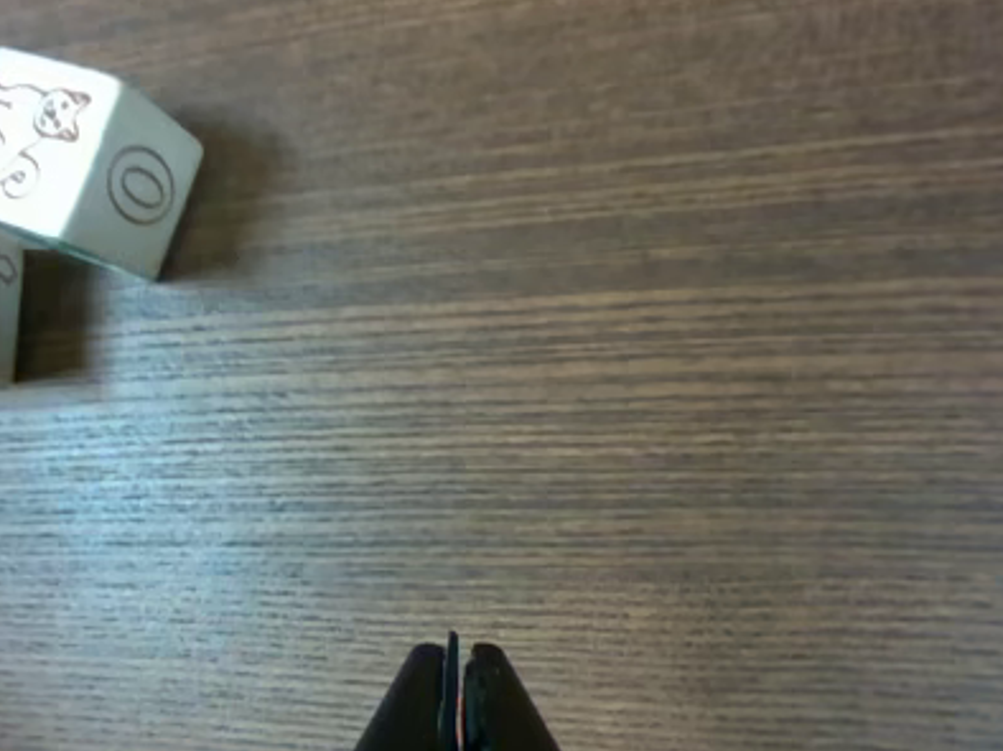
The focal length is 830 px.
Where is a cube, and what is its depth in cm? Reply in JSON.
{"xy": [72, 164], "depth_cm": 14.4}
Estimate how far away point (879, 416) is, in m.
0.135
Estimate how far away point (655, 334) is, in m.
0.145
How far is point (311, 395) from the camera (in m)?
0.158
